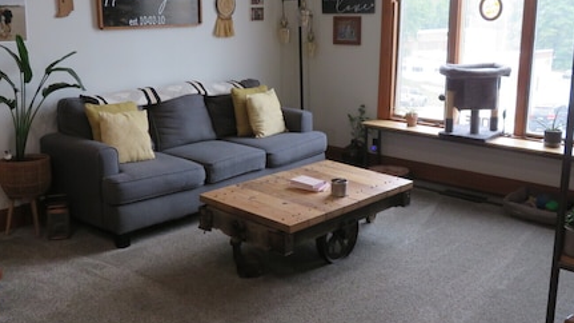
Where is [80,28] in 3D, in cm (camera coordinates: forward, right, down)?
(449, -153, -98)

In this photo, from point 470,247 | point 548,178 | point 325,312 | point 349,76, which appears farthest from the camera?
point 349,76

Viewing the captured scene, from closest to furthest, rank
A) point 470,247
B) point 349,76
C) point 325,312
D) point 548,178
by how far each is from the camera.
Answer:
point 325,312
point 470,247
point 548,178
point 349,76

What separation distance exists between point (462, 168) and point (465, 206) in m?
0.54

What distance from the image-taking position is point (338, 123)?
19.7 ft

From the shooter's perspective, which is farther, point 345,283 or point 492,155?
point 492,155

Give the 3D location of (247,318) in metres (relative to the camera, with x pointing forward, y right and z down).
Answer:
(3.07, -0.20, 0.77)

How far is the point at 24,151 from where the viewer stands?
4.25 meters

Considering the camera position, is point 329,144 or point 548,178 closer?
point 548,178

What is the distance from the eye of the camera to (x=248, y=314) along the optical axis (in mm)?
3110

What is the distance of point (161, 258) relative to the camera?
149 inches

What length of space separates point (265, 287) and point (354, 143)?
2548mm

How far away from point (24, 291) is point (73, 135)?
1.30 meters

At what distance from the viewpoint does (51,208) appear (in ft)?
13.3

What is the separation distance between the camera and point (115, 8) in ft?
15.2

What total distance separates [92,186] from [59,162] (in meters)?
0.42

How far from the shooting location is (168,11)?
502 cm

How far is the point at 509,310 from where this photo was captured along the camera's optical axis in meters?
3.14

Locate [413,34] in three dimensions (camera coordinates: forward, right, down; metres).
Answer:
(5.39, 1.13, -1.13)

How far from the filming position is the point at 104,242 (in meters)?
4.03

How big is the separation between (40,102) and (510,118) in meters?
3.63

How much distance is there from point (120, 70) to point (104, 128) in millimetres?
839

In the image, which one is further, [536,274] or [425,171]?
[425,171]
